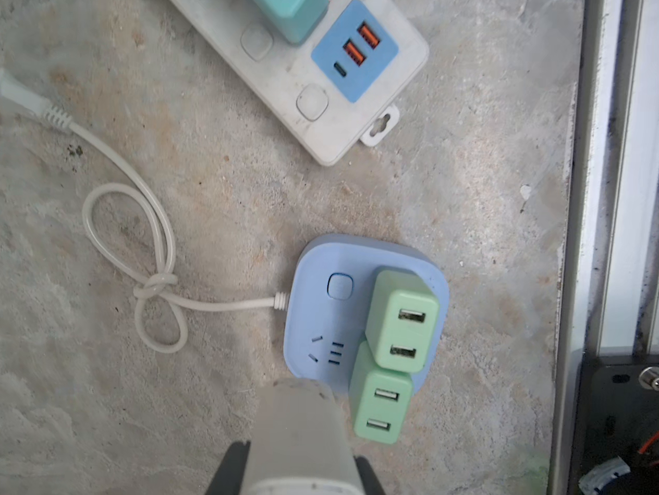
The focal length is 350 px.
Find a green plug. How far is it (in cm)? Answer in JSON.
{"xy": [402, 320], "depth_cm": 17.2}
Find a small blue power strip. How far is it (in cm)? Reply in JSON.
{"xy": [339, 266], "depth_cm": 21.6}
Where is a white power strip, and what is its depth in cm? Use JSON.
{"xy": [329, 122], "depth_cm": 19.9}
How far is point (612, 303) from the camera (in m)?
0.23
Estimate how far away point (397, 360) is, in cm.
17.7
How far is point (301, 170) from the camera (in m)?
0.23
